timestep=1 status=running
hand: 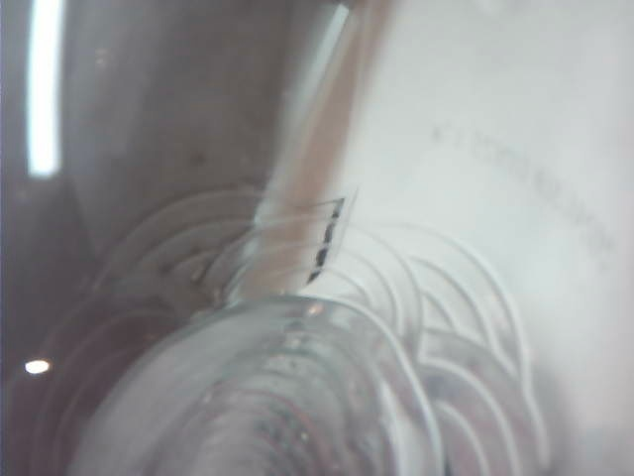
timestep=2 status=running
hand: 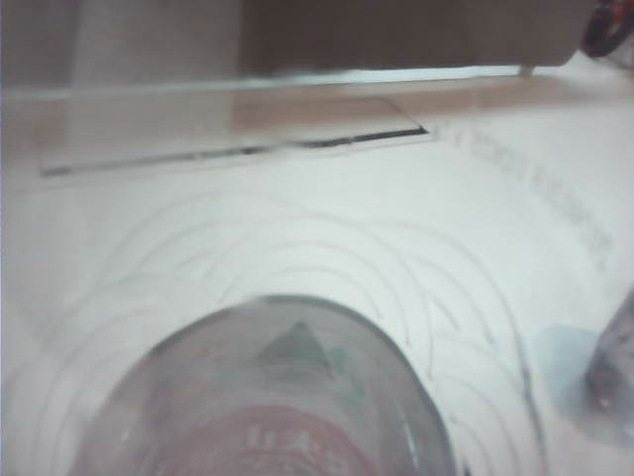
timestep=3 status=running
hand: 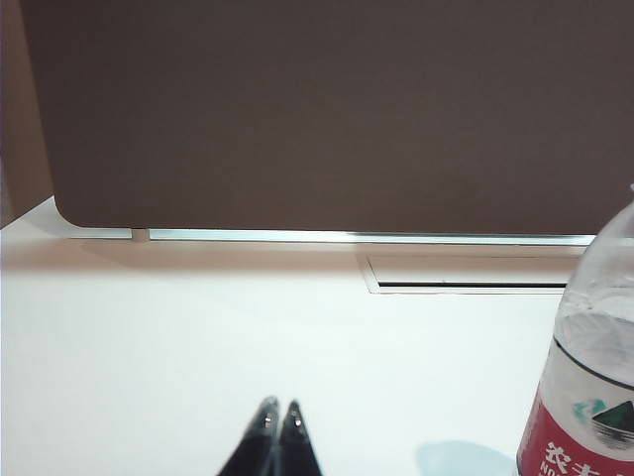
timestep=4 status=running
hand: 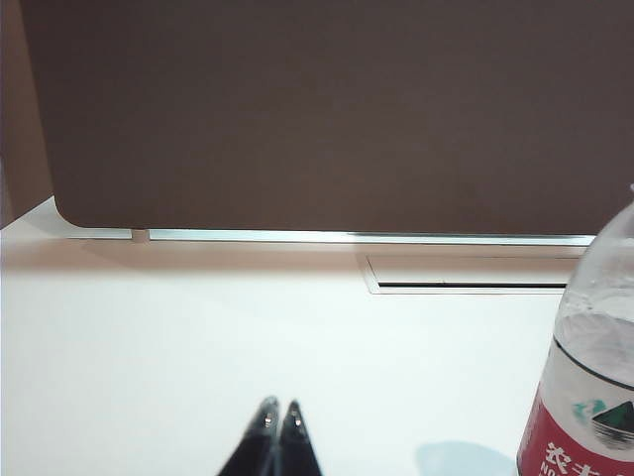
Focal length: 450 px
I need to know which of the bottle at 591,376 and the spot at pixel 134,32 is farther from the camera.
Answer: the spot at pixel 134,32
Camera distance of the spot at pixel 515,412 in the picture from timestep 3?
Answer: about 36.3 cm
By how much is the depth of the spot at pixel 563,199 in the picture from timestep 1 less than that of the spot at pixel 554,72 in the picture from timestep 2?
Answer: 57.9 cm
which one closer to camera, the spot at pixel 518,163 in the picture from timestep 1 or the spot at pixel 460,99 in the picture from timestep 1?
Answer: the spot at pixel 518,163 in the picture from timestep 1
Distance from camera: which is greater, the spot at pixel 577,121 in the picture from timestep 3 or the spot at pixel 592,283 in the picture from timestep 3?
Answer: the spot at pixel 577,121 in the picture from timestep 3
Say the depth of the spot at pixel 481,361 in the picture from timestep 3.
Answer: about 42.2 cm
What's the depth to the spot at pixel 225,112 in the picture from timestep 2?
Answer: about 46.5 cm
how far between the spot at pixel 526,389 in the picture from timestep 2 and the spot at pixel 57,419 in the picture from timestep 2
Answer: about 24.9 cm
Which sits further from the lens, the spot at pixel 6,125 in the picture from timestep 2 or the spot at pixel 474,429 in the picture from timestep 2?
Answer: the spot at pixel 6,125 in the picture from timestep 2
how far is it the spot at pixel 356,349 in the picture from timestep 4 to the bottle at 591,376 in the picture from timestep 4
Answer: about 24.4 cm
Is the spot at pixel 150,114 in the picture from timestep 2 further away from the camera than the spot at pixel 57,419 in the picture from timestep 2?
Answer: yes
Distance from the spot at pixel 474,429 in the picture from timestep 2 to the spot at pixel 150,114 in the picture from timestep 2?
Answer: about 38.7 cm
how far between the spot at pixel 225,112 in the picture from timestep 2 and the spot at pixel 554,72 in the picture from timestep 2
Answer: about 63.0 cm
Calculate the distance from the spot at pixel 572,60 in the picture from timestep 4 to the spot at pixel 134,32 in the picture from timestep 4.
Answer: about 53.3 cm
